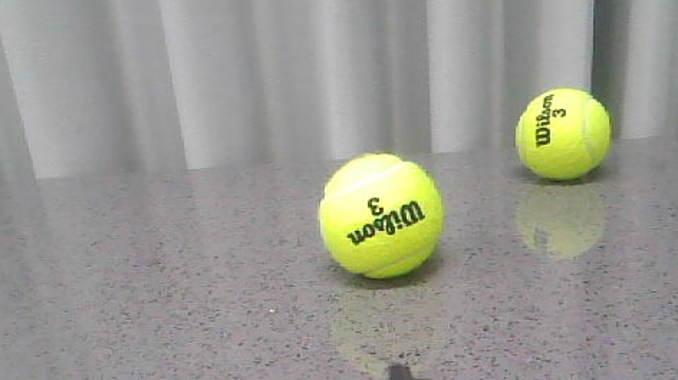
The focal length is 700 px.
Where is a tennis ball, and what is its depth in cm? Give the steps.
Pixel: (563, 126)
Opposite edges: (516, 134), (609, 134)
Span in the image = 609 - 516 = 93 px
Physical span: about 6.5 cm
Depth = focal length * physical span / span in the image = 700 * 6.5 / 93 = 48.9 cm
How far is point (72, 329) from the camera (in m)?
0.362
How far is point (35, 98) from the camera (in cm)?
61.9
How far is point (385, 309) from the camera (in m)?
0.352
